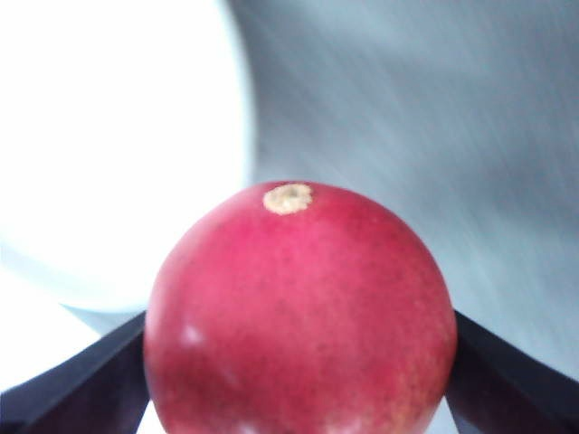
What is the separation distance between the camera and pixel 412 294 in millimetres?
82

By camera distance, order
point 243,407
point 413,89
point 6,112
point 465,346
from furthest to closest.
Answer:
point 6,112, point 413,89, point 465,346, point 243,407

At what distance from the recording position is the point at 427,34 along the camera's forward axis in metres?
0.160

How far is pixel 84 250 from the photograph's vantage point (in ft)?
0.752

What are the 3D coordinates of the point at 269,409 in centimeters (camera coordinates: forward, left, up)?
(7.1, 0.5, -3.4)

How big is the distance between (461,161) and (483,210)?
0.075 ft

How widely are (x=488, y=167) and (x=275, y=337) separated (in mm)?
132

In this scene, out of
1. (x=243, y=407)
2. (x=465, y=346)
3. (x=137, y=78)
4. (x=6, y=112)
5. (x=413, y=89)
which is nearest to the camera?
(x=243, y=407)

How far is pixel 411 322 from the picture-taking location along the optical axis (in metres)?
0.080

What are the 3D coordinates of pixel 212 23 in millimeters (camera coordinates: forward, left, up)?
(167, 35, 78)

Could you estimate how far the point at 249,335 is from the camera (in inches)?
2.90

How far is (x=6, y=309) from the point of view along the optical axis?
274mm

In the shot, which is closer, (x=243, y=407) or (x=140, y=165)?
(x=243, y=407)

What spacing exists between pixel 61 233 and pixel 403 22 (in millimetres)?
205

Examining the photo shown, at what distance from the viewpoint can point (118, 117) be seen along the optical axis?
202mm

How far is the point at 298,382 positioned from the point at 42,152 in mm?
211

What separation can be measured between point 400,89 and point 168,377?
139 millimetres

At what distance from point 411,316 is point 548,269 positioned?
0.410 feet

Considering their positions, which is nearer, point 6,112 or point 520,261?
point 520,261

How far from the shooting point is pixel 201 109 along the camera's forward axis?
0.610 ft

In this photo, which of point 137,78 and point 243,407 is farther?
point 137,78

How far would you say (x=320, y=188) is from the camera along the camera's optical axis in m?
0.097

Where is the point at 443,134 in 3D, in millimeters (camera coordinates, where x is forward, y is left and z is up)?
(169, -60, 34)
